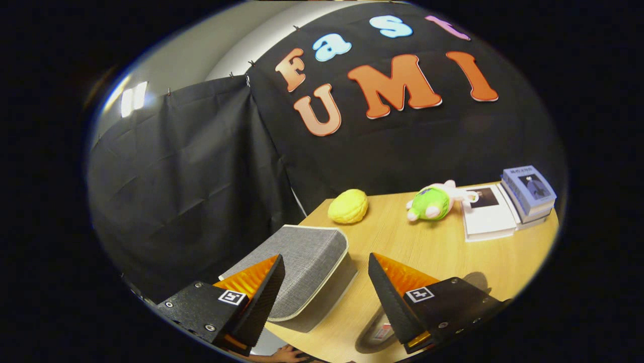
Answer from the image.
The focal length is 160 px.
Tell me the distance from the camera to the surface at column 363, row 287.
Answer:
Approx. 325 mm
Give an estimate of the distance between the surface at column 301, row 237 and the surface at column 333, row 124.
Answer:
Approx. 713 mm
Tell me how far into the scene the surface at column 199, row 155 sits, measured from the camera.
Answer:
Approx. 806 mm
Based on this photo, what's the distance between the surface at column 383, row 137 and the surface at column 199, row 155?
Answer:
Approx. 1081 mm
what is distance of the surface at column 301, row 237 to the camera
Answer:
Approx. 352 mm
